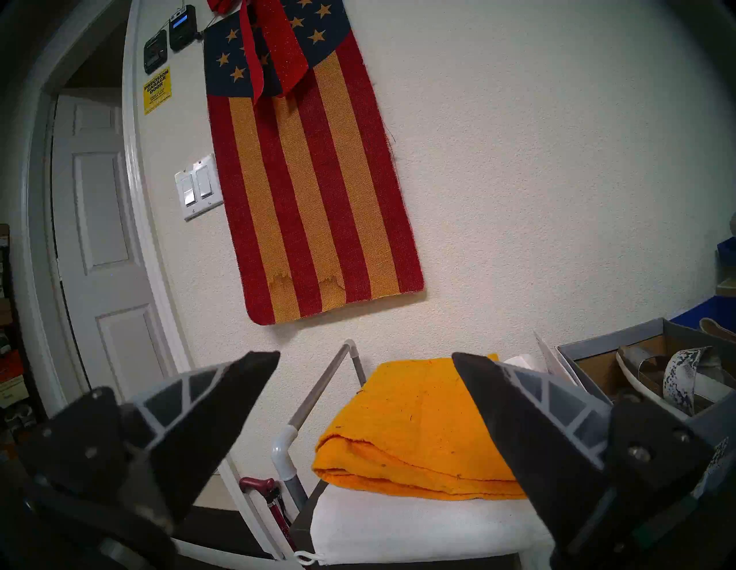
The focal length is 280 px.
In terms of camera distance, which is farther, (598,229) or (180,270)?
(180,270)

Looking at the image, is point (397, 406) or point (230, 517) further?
point (230, 517)

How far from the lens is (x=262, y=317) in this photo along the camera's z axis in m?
0.51

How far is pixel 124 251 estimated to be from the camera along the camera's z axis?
1132 millimetres

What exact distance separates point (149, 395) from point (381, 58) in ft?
1.98

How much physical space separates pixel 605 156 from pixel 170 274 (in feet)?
2.97

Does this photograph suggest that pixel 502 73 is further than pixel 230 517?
No

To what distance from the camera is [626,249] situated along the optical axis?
0.41m

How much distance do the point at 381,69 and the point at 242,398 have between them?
578 millimetres

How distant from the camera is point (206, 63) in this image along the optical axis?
524 mm

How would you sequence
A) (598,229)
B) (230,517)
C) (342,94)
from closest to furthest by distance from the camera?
(598,229) → (342,94) → (230,517)

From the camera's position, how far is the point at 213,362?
59.6 centimetres

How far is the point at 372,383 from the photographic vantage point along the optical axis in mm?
337

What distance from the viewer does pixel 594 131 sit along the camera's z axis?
405mm

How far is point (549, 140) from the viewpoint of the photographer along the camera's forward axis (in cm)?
42.5

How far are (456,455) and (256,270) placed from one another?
1.521 feet

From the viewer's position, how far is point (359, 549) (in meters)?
0.17

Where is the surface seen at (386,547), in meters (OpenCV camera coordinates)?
(0.014, 0.178, 0.161)

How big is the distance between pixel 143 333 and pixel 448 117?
1.43 m

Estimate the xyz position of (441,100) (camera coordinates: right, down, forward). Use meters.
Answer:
(0.132, -0.318, 0.455)

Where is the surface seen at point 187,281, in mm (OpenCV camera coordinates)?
(-399, -4, 593)

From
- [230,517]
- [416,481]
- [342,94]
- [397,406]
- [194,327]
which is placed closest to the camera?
[416,481]

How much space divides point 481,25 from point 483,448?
0.65 meters
